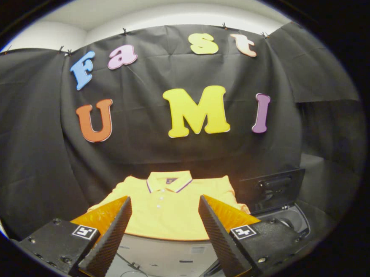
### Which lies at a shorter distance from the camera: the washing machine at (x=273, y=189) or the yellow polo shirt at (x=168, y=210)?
The yellow polo shirt.

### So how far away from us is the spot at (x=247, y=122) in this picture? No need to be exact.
0.80 m.

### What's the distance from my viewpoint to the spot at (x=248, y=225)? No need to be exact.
0.07 m.

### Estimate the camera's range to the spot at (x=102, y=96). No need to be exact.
0.75 m.

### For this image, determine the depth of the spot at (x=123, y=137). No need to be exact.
0.80 m.

